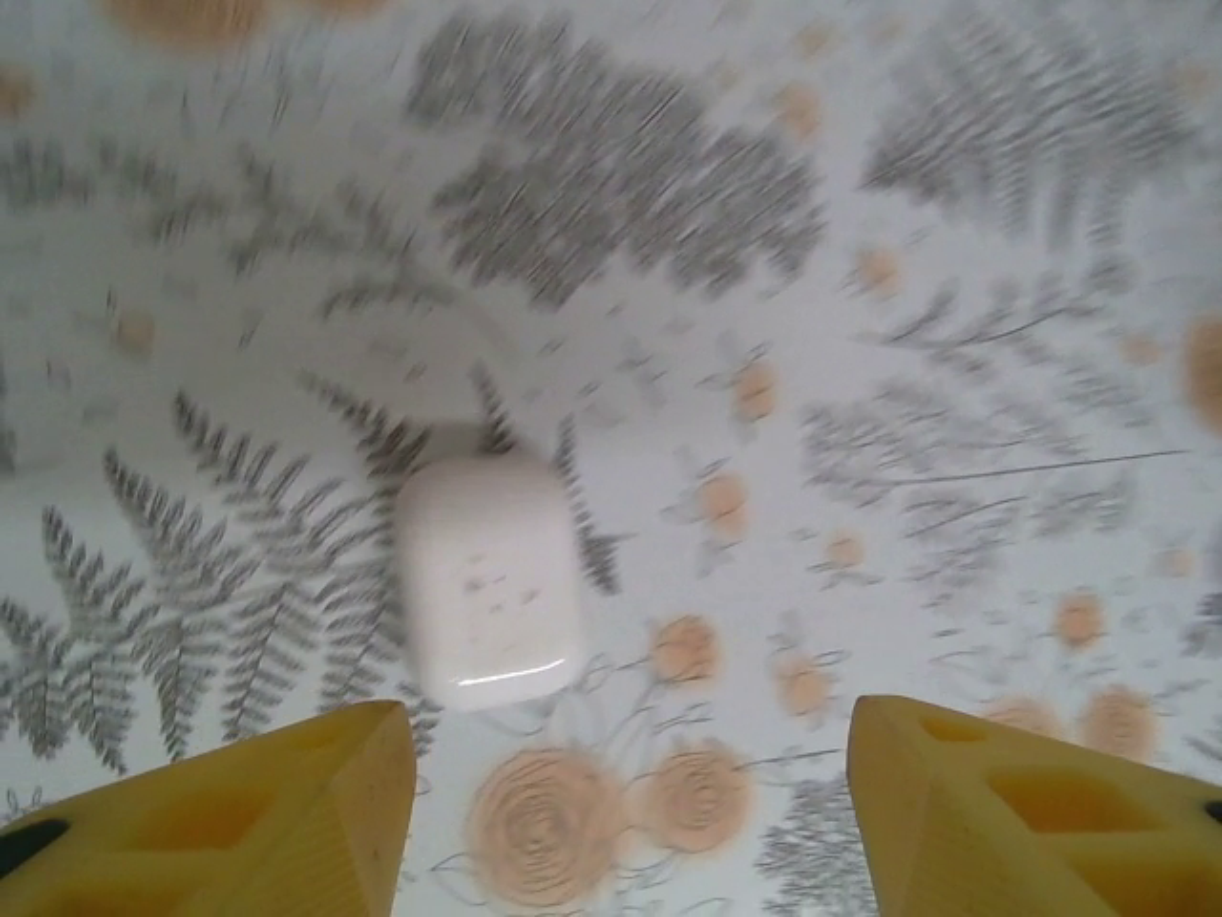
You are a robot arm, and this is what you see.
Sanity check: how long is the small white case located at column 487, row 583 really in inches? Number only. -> 2.4
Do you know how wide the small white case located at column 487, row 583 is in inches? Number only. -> 1.7
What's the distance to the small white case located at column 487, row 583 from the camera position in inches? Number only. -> 6.8
